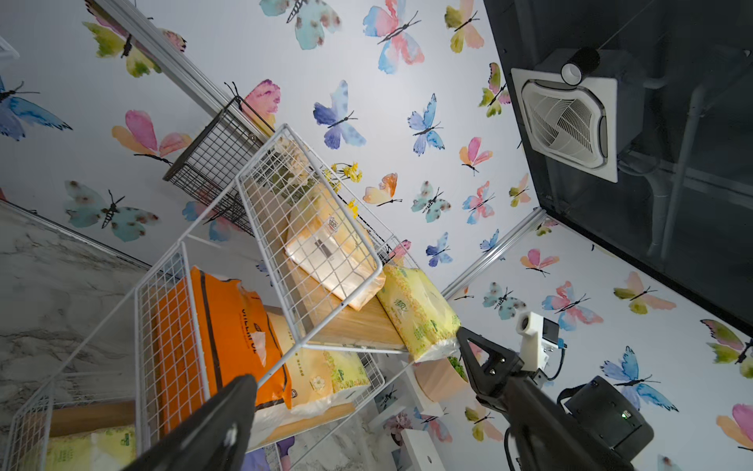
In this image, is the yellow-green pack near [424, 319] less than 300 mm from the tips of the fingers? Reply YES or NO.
YES
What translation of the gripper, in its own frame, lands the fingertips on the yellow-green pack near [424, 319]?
right 54 mm, then down 135 mm, then forward 180 mm
